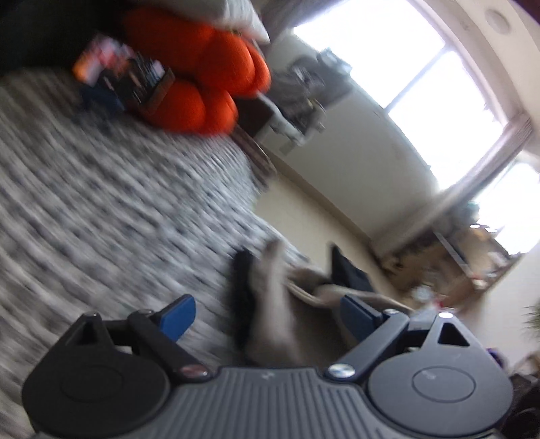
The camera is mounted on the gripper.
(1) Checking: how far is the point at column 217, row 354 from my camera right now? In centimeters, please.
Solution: That's 18.0 centimeters.
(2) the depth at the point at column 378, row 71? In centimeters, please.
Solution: Around 173.7 centimeters.
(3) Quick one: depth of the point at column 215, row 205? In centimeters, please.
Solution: Estimated at 32.8 centimeters.
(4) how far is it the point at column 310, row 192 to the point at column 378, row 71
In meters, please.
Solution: Around 1.360 meters.
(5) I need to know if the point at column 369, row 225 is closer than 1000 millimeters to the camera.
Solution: no
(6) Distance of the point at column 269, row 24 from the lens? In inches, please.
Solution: Estimated at 56.8 inches.
